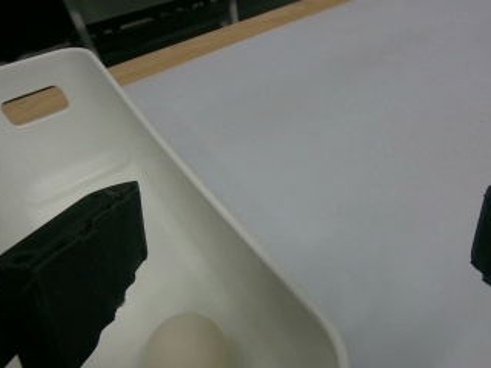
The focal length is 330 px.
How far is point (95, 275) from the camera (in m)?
0.068
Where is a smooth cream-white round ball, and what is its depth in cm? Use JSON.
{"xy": [186, 345], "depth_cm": 16.9}
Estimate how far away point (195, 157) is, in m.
0.295
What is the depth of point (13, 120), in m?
0.347
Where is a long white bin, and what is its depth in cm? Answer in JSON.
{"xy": [29, 166], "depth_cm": 26.0}
